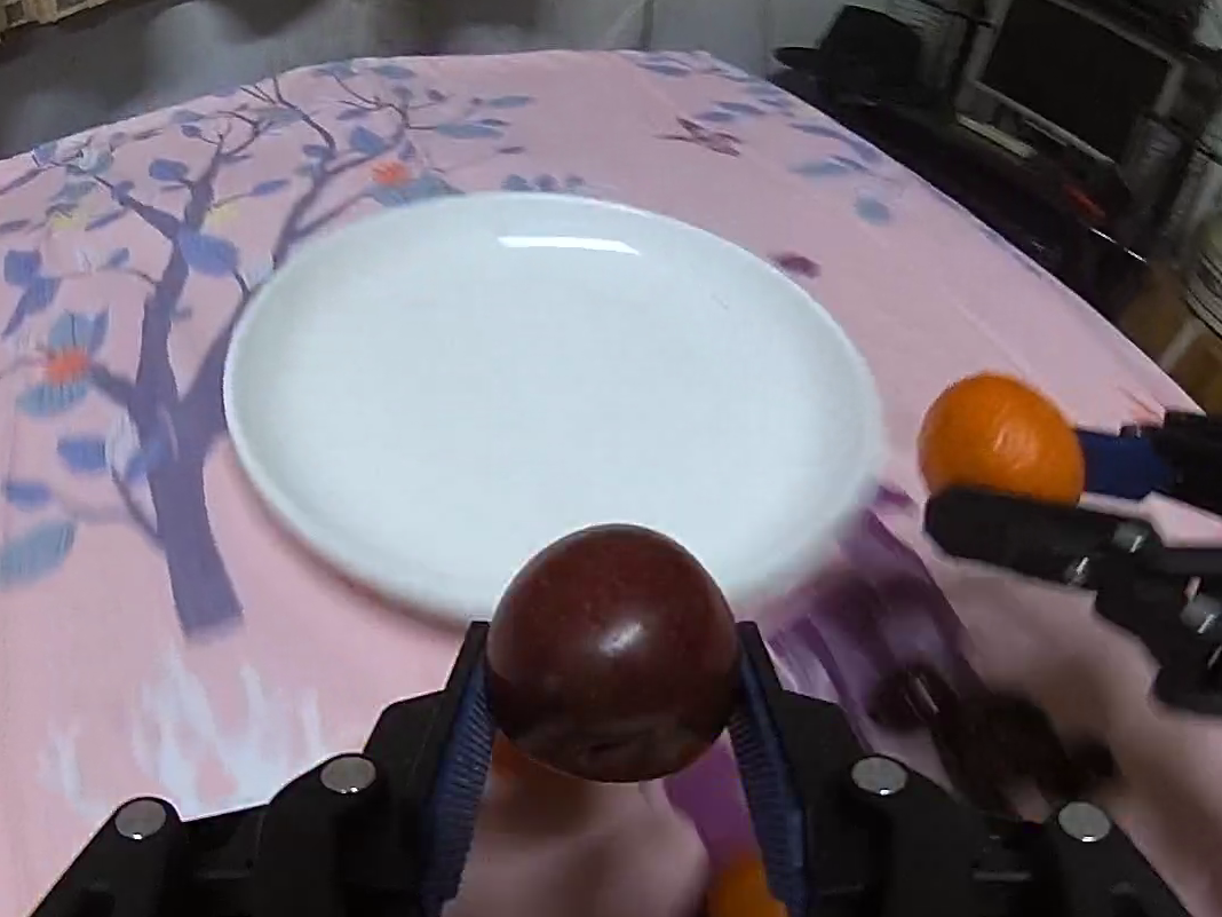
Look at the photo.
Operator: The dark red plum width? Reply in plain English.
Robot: About 4 cm across.
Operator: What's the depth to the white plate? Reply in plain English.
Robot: That's 25 cm.
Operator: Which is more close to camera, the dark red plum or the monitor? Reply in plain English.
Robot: The dark red plum is closest.
